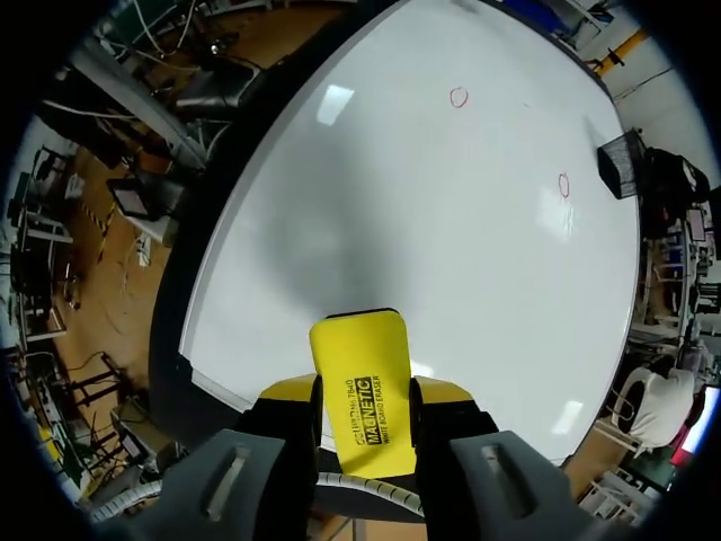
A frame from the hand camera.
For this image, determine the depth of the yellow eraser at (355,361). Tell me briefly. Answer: Maybe 0.100 m.
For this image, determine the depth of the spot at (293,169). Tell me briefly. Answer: Maybe 0.183 m.
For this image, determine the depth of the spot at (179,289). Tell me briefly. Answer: Maybe 0.178 m.
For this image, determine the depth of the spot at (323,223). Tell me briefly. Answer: Maybe 0.183 m.
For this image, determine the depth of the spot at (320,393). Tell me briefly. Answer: Maybe 0.093 m.
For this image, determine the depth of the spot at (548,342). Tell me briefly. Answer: Maybe 0.191 m.
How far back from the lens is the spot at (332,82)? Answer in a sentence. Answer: That's 0.186 m.
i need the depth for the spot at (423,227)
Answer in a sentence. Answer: Its depth is about 0.187 m.
